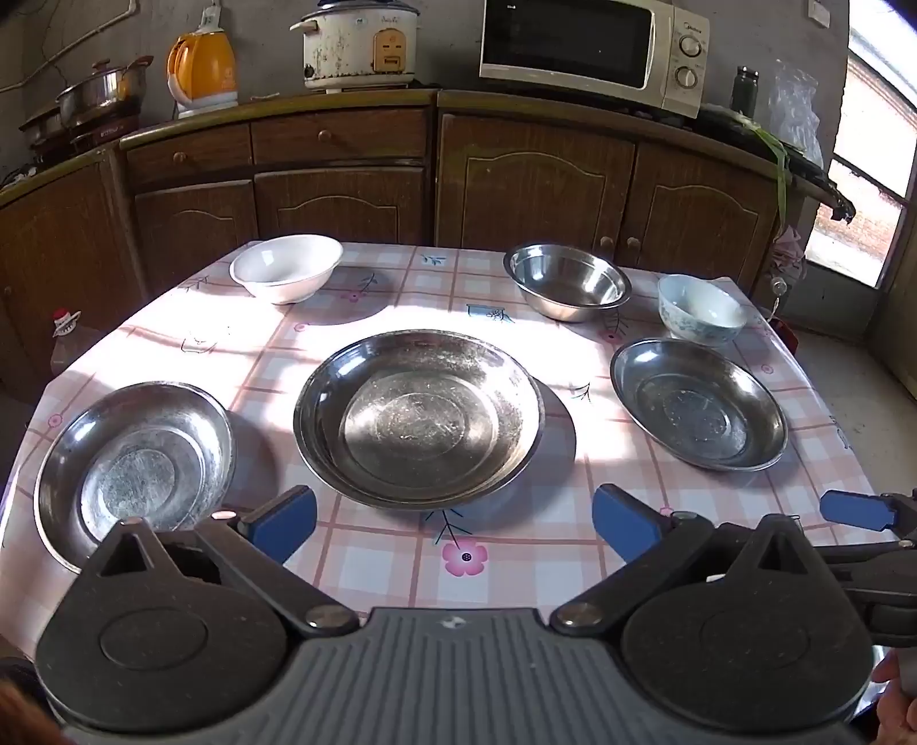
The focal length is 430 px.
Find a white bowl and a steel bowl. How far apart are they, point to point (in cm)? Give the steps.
White bowl: at (689, 298), depth ≈ 53.4 cm
Steel bowl: at (406, 420), depth ≈ 38.7 cm
Gap across the image ≈ 40.9 cm
Depth gap = 53.4 − 38.7 = 14.7 cm
Straight-line distance = √(gap across the image² + depth gap²) = √(40.9² + 14.7²) = 43.5 cm
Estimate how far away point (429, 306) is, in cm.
53.1
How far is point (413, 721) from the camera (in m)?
0.04
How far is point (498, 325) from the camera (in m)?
0.51
